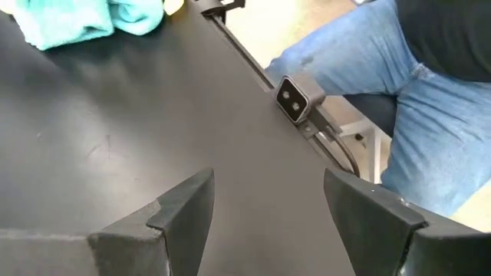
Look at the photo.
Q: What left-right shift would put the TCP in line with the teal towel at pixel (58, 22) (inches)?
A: left 9.3
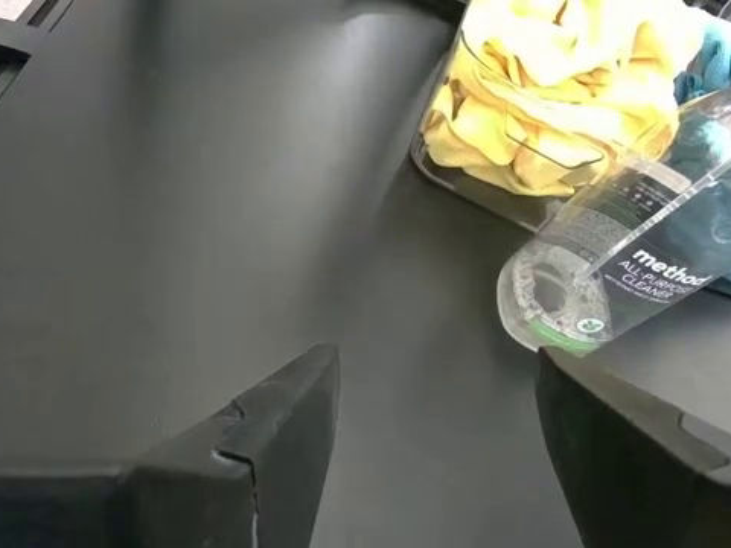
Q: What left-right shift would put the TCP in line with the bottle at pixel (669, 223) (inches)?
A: right 4.8
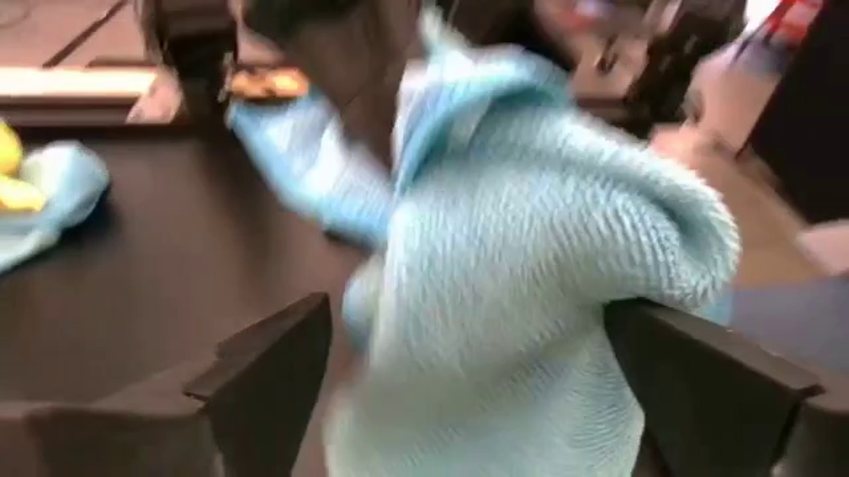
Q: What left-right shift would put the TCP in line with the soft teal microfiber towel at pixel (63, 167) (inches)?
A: left 13.3
